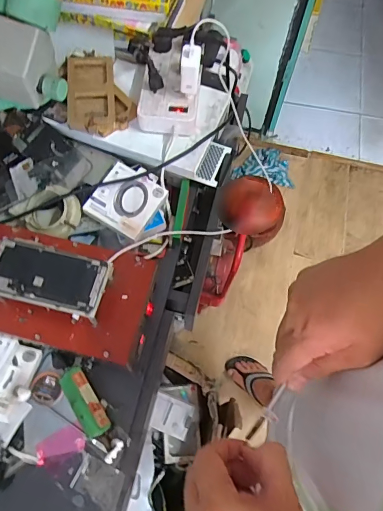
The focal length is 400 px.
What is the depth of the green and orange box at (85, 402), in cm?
57.5
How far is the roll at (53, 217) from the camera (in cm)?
66.5
